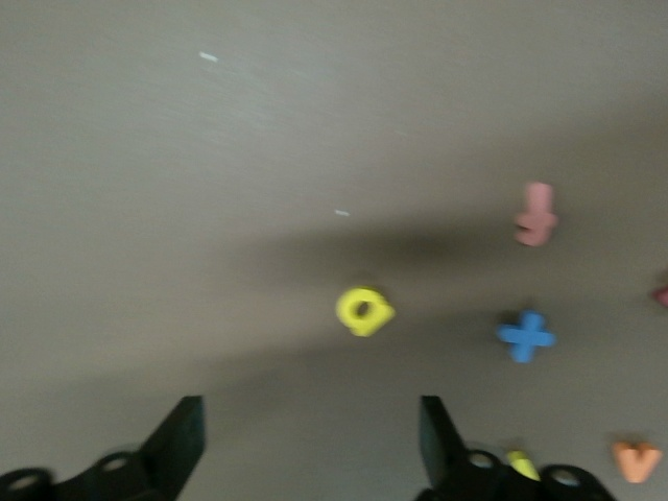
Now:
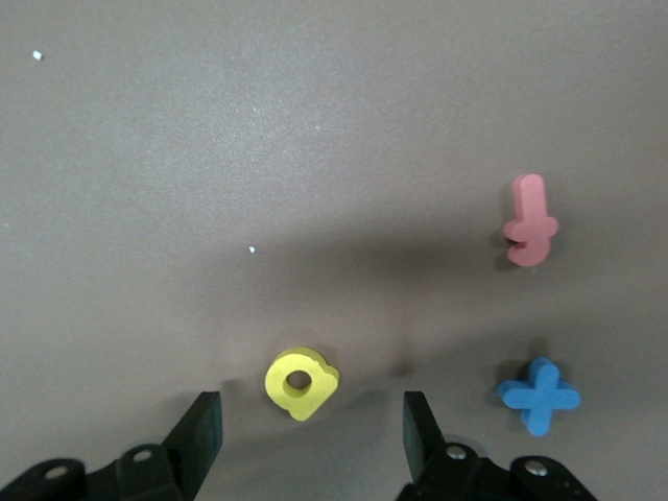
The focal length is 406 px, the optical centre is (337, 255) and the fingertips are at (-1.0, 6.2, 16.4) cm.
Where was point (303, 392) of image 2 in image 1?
[366, 316]
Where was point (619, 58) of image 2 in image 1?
[611, 100]
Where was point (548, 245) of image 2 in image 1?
[548, 233]
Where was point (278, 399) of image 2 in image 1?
[344, 320]
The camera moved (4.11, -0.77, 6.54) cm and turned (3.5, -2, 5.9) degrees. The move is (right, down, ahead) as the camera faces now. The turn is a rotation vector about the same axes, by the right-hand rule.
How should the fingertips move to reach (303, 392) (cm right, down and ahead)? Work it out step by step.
Match in image 1: (366, 316)
Lens distortion: small
Corrected for the turn = (366, 316) rotated by (-3.5, 2, -5.9) degrees = (388, 338)
Parallax in x = 388 - 303 = 85 px
Pixels from centre = 388 - 337 = 51 px
Depth = (focal length * move right - pixels from centre * move ahead) / parallax = (406 * 4.11 - 51 * 6.54) / 85 = (1668.66 - 333.54) / 85 = 1335.12 / 85 = 15.7 cm
Right of the camera = (x - centre x) * depth / focal length = (303 - 337) * 15.7 / 406 = -1.3 cm
Down from the camera = (y - centre y) * depth / focal length = (392 - 255) * 15.7 / 406 = 5.3 cm
Offset = (right, down, depth) - fingertips = (-1.3, 5.3, 15.7) - (-1.0, 6.2, 16.4) = (-0.3, -0.9, -0.7) cm
If I closed now, would that point be between the fingertips? yes
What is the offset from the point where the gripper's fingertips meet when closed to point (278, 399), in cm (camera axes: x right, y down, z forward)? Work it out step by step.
Match in image 1: (344, 320)
Lens distortion: small
Corrected for the turn = (344, 320) rotated by (-3.5, 2, -5.9) degrees = (366, 344)
Parallax in x = 366 - 278 = 88 px
Pixels from centre = 366 - 337 = 29 px
Depth = (focal length * move right - pixels from centre * move ahead) / parallax = (406 * 4.11 - 29 * 6.54) / 88 = (1668.66 - 189.66) / 88 = 1479 / 88 = 16.8 cm
Right of the camera = (x - centre x) * depth / focal length = (278 - 337) * 16.8 / 406 = -2.4 cm
Down from the camera = (y - centre y) * depth / focal length = (399 - 255) * 16.8 / 406 = 6.0 cm
Offset = (right, down, depth) - fingertips = (-2.4, 6.0, 16.8) - (-1.0, 6.2, 16.4) = (-1.4, -0.2, 0.4) cm
If I closed now, would that point be between the fingertips? yes
